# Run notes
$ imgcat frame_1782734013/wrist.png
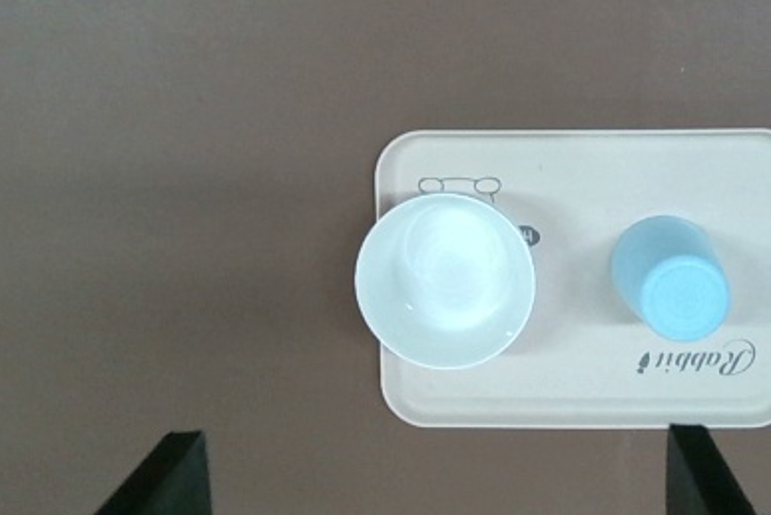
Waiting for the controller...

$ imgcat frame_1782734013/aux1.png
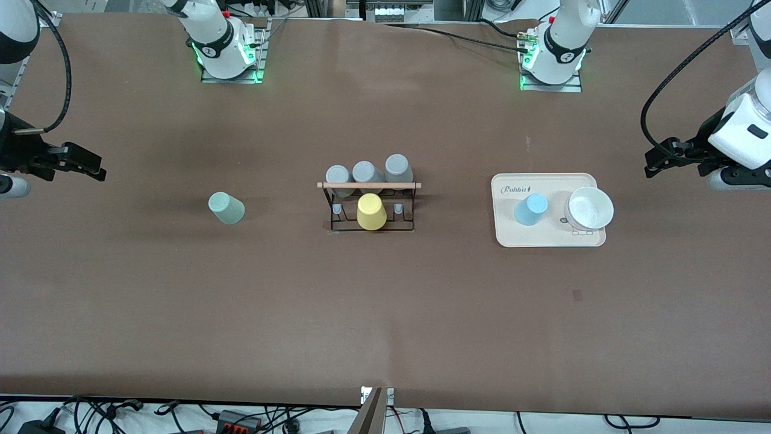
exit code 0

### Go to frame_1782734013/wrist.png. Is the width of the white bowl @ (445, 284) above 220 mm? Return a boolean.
false

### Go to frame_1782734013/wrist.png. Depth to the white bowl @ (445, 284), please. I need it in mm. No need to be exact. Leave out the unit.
552

